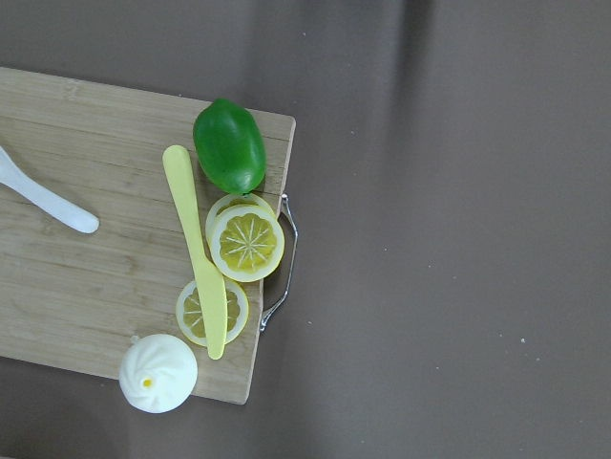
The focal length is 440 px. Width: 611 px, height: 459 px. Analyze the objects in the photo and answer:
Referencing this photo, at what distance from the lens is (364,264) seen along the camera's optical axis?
37.3cm

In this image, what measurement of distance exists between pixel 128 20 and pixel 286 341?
30.6 centimetres

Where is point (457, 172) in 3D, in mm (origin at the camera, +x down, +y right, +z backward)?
(-46, 127, -370)

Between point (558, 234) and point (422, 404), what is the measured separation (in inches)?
7.17

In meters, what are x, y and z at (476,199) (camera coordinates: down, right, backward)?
(-0.024, 0.142, -0.370)

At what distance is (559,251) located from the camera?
1.207 feet

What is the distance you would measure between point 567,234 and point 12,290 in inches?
18.35

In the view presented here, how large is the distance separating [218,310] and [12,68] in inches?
10.89

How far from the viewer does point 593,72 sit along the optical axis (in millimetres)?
366

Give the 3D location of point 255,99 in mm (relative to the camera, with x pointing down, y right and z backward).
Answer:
(-109, -44, -375)

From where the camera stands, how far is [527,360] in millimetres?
369

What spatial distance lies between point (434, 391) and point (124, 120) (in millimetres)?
343

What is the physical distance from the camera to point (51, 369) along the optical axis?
1.247 feet

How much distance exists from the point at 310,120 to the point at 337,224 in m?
0.09

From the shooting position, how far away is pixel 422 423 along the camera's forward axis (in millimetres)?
372

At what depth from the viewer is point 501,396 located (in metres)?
0.37

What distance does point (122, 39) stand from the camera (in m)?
0.38

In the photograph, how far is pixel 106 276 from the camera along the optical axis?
1.197ft
